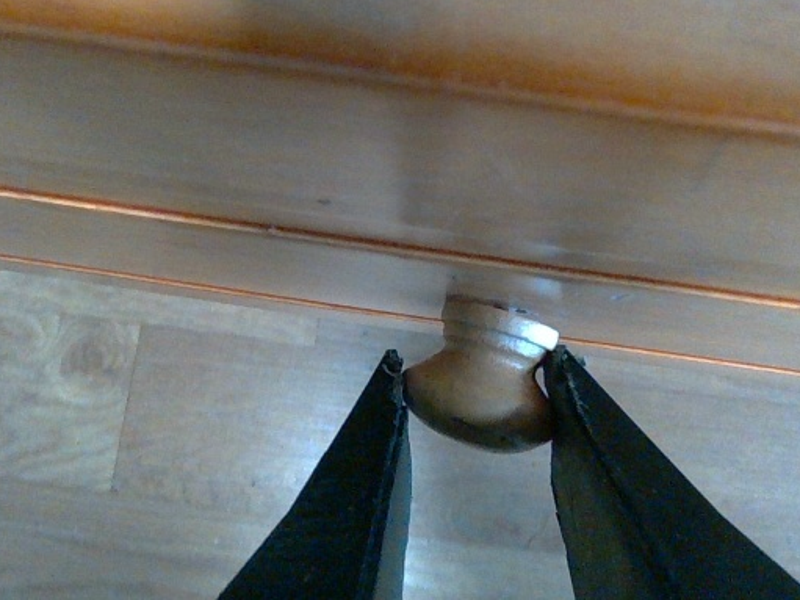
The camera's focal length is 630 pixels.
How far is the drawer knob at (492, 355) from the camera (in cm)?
8.8
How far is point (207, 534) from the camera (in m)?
0.408
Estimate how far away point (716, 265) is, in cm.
7.6
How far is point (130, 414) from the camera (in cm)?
42.6
